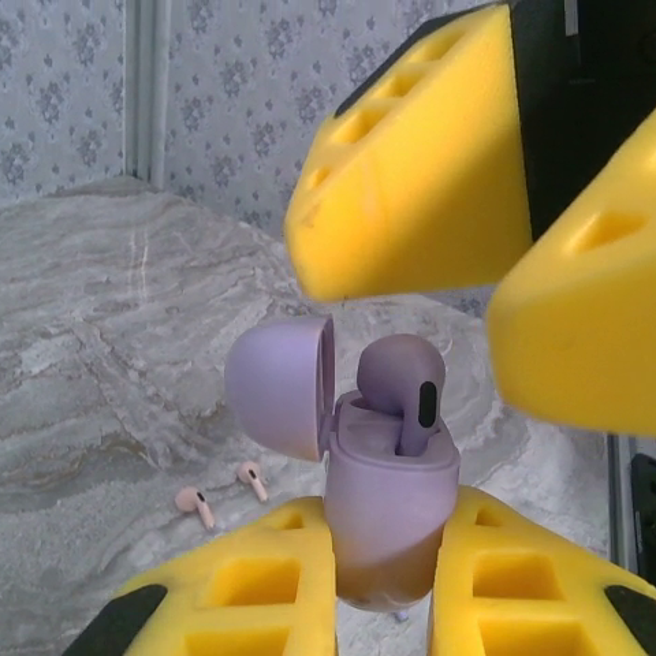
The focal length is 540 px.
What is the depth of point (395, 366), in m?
0.083
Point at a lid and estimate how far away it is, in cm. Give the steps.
Location: (280, 361)
Edges: (279, 321), (279, 451)
Span in pixels = 451 - 321 = 130 px
Real span ≈ 2.0 cm
Distance from the camera = focal length × real span / span in pixels = 540 × 2.0 / 130 = 8.3 cm
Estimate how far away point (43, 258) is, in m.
0.542
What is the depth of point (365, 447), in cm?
7.8
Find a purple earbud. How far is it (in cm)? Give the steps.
Location: (402, 369)
Edges: (362, 395), (440, 395)
Span in pixels = 440 - 362 = 78 px
Real span ≈ 1.3 cm
Distance from the camera = focal length × real span / span in pixels = 540 × 1.3 / 78 = 9.0 cm
